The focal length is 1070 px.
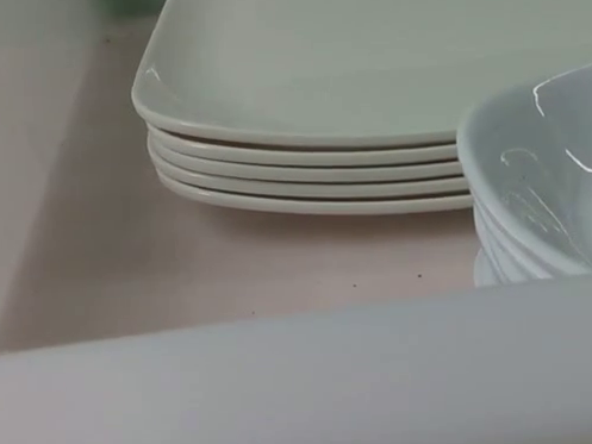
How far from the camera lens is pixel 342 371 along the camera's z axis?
0.146 metres

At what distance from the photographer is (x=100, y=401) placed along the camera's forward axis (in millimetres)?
149

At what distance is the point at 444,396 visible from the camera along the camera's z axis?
0.460ft

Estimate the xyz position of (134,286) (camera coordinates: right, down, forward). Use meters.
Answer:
(-0.057, 0.023, 0.397)

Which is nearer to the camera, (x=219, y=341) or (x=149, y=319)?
(x=219, y=341)

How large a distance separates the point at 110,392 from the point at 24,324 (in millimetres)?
249

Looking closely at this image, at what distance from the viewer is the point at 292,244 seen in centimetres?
40.6

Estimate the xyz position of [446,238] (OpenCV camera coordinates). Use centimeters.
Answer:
(5.5, 0.6, 39.5)

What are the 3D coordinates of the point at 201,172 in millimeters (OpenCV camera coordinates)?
(-33, -18, 391)

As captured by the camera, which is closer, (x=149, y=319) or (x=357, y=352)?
(x=357, y=352)

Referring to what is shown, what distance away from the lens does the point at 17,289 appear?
0.409 m

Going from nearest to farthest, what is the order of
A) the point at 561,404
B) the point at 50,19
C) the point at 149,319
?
the point at 561,404, the point at 149,319, the point at 50,19

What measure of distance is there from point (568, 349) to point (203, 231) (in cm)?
28.9

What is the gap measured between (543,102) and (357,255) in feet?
0.381

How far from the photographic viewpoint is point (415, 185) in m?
0.381

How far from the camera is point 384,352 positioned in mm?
147

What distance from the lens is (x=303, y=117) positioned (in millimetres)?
426

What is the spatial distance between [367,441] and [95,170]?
0.350m

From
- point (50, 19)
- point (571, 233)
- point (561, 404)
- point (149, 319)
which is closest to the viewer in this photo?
point (561, 404)

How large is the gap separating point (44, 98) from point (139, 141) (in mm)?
44

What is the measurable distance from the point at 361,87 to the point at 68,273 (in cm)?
13.6

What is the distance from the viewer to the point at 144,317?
0.379m

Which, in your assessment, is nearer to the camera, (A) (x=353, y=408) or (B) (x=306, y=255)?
(A) (x=353, y=408)
